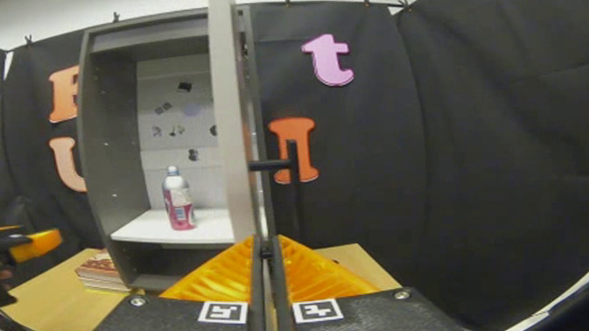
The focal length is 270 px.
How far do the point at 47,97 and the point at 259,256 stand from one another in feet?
2.667

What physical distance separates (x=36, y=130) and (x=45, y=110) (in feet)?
0.249

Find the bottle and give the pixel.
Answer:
(176, 199)

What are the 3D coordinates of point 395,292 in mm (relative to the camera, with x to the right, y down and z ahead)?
(37, 51, 76)

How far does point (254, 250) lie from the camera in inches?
4.87

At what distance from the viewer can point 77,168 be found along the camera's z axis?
1.842 feet

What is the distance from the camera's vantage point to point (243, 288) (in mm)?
89

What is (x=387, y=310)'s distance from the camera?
0.066m

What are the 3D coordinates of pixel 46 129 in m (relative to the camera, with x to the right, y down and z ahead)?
(-0.710, -0.102, 0.492)

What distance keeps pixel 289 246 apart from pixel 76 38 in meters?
0.845

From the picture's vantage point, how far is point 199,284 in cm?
9.0

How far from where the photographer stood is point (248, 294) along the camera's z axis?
8.4cm

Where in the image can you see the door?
(222, 72)

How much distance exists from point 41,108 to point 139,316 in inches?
32.48

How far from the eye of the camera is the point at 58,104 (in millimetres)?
501

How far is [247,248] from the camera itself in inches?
5.02
